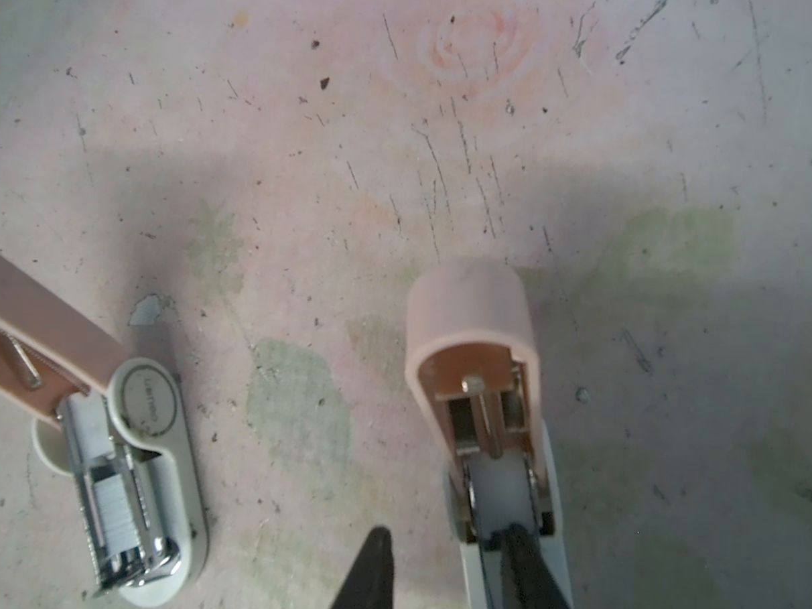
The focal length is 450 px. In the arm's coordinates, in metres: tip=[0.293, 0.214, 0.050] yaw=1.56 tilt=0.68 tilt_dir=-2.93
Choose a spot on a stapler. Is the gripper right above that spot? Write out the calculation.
Stapler: pixel (489, 441)
Spot straight below the gripper: (452, 519)
Gap right in the image ≈ 0.011 m
Gap up in the image ≈ 0.019 m
Image right, in the arm's axes = (cos(yaw), sin(yaw)) = (cos(1.56), sin(1.56)) = (0.011, 1.000)
Image up, in the arm's axes = (-sin(yaw), cos(yaw)) = (-1.000, 0.011)
Move = gap right · image right + gap up · image up = 0.011 · (0.011, 1.000) + 0.019 · (-1.000, 0.011) = (-0.019, 0.011) m
Target = tip + move = (0.293, 0.214) + (-0.019, 0.011) = (0.274, 0.225) m
Distance to move = √((-0.019)² + 0.011²) = 0.022 m
Lined up (within 0.02 m)? 0.022 ≥ 0.02, so no
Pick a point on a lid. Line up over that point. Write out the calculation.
Lid: pixel (472, 301)
Spot straight below the gripper: (452, 519)
Gap right in the image ≈ 0.012 m
Gap up in the image ≈ 0.043 m
Image right, in the arm's axes = (cos(yaw), sin(yaw)) = (cos(1.56), sin(1.56)) = (0.011, 1.000)
Image up, in the arm's axes = (-sin(yaw), cos(yaw)) = (-1.000, 0.011)
Move = gap right · image right + gap up · image up = 0.012 · (0.011, 1.000) + 0.043 · (-1.000, 0.011) = (-0.043, 0.012) m
Target = tip + move = (0.293, 0.214) + (-0.043, 0.012) = (0.250, 0.226) m
Distance to move = √((-0.043)² + 0.012²) = 0.045 m
Lined up to begin with (within 0.02 m)? 0.045 ≥ 0.02, so no
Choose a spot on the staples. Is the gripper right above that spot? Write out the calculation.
Staples: pixel (119, 501)
Spot straight below the gripper: (452, 519)
Gap right in the image ≈ -0.096 m
Gap up in the image ≈ 0.002 m
Image right, in the arm's axes = (cos(yaw), sin(yaw)) = (cos(1.56), sin(1.56)) = (0.011, 1.000)
Image up, in the arm's axes = (-sin(yaw), cos(yaw)) = (-1.000, 0.011)
Move = gap right · image right + gap up · image up = -0.096 · (0.011, 1.000) + 0.002 · (-1.000, 0.011) = (-0.003, -0.096) m
Target = tip + move = (0.293, 0.214) + (-0.003, -0.096) = (0.290, 0.118) m
Distance to move = √((-0.003)² + (-0.096)²) = 0.096 m
Lined up (within 0.02 m)? 0.096 ≥ 0.02, so no
